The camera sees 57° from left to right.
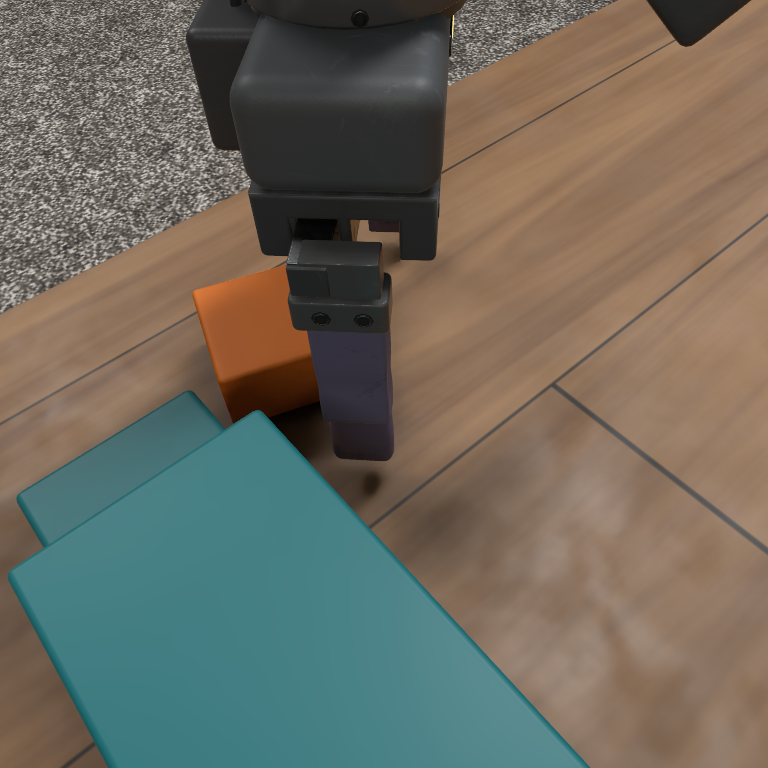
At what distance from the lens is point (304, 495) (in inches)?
6.13

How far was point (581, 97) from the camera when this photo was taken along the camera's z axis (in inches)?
15.86

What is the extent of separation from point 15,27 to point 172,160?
3.326 ft

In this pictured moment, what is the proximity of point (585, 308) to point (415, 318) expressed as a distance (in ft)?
0.240

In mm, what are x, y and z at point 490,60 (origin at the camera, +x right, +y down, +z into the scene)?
(315, -957, 2079)

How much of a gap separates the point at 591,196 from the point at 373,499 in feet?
0.648

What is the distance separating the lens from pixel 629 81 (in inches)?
16.20

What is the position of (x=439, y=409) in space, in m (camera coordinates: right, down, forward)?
(0.022, 0.010, 0.273)

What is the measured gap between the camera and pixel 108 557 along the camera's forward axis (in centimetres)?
14.8

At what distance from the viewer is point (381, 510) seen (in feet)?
0.811

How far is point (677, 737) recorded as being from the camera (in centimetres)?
20.0

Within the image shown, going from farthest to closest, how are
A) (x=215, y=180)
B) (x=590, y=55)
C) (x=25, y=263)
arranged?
(x=215, y=180)
(x=25, y=263)
(x=590, y=55)

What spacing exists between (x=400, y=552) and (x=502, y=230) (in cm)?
17.1

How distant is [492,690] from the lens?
129mm

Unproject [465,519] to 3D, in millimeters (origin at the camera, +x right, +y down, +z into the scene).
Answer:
(28, 47, 244)

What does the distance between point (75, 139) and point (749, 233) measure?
6.431ft

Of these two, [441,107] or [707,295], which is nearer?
[441,107]

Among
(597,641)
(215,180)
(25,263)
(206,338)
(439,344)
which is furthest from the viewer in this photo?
(215,180)

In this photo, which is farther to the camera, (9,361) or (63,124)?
(63,124)

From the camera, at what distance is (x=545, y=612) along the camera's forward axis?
0.223 m

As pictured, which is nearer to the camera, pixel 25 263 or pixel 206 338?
pixel 206 338

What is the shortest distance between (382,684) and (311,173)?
0.111m

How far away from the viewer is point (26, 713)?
210 mm
